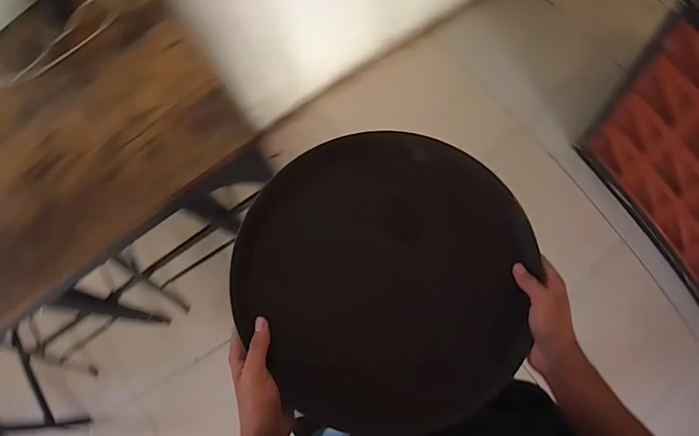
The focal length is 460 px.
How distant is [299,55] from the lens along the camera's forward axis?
1.498 m

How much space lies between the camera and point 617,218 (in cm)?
151.2

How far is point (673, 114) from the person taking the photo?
3.591ft

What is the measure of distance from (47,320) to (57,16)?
107.6cm

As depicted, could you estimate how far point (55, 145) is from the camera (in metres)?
0.598

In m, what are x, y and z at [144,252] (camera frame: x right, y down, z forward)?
(-0.695, 0.136, 1.467)

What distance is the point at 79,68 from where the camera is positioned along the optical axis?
25.06 inches

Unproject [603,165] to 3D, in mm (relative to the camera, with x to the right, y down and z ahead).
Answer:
(944, -165, 1521)

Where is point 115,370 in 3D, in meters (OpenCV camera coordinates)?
(-0.873, 0.616, 1.531)

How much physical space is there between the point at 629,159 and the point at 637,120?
19.0 centimetres

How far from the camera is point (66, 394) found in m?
1.403

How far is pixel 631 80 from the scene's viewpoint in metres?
1.180

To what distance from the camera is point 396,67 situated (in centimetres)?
184.2

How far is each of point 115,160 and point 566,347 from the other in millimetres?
621

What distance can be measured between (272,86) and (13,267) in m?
1.195

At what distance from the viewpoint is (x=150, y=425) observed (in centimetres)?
146.2

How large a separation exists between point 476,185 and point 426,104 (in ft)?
3.790
